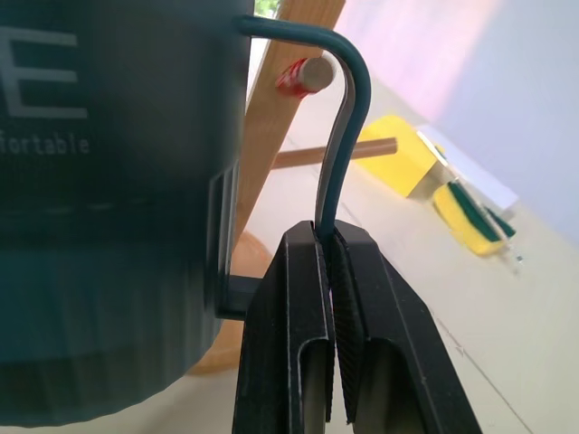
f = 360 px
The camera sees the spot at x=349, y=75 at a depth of 7.4 centimeters.
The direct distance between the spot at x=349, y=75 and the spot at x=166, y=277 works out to 5.7 centimeters.
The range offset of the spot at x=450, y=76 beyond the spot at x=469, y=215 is 21.2 centimeters.
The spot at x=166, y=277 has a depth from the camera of 7.5 centimeters.
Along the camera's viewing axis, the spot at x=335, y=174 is 8.1 centimeters out.
